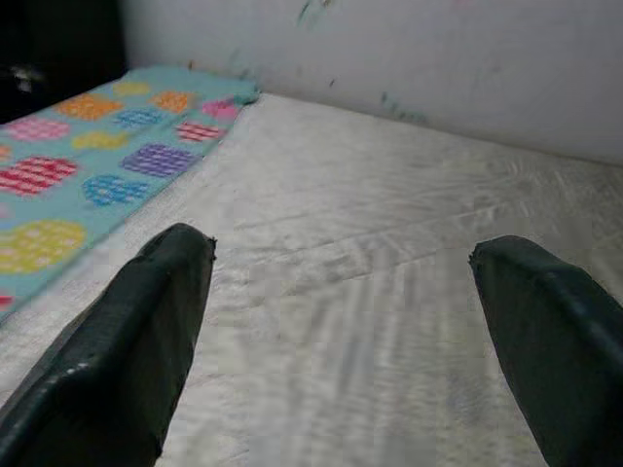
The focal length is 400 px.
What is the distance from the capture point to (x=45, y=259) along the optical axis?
0.609m

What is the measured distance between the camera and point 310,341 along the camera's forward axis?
0.544m

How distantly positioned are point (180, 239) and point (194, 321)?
1.9 cm

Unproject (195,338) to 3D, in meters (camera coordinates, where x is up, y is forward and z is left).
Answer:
(-0.025, 0.092, 0.027)

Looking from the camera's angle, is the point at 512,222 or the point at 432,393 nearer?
the point at 432,393

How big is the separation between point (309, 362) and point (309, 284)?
0.144 m

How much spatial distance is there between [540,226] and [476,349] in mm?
444

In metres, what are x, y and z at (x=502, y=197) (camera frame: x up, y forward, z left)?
(0.081, 0.956, -0.463)

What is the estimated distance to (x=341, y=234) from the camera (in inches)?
29.50

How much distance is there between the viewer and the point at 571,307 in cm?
6.7

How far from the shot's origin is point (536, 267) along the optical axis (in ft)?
0.257

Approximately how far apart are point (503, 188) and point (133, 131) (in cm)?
93.7

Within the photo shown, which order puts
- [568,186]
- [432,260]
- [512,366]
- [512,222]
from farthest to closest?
[568,186]
[512,222]
[432,260]
[512,366]

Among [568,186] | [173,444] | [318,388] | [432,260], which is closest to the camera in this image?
[173,444]

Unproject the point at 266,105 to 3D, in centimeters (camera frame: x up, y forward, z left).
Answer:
(39.5, 125.5, 14.1)

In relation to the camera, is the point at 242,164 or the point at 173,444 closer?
the point at 173,444

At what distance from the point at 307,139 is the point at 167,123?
1.216ft

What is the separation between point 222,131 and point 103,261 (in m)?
0.539

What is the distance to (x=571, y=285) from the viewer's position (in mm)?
71

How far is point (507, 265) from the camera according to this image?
0.282ft

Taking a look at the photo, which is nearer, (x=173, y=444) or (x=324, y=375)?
(x=173, y=444)

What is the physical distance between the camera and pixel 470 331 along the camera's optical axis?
0.596 metres

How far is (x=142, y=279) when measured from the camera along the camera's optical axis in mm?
69
